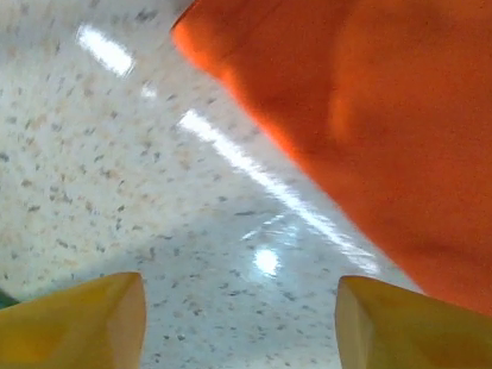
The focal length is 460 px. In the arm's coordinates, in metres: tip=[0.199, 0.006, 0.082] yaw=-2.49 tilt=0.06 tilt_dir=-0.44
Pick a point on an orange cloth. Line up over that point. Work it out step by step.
Orange cloth: at (414, 31)
Where the gripper would land: (246, 146)
Offset right in the picture ≈ 0.049 m
Offset up in the picture ≈ 0.041 m
Picture right, in the arm's axes = (cos(yaw), sin(yaw)) = (cos(-2.49), sin(-2.49)) = (-0.795, -0.606)
Picture up, in the arm's axes = (-sin(yaw), cos(yaw)) = (0.606, -0.795)
Move = offset right × picture right + offset up × picture up = 0.049 × (-0.795, -0.606) + 0.041 × (0.606, -0.795) = (-0.014, -0.062) m
Goal = tip + move = (0.199, 0.006) + (-0.014, -0.062) = (0.185, -0.056) m
Distance to move = √((-0.014)² + (-0.062)²) = 0.064 m
Lined up before the move (within 0.02 m)? 0.064 ≥ 0.02, so no
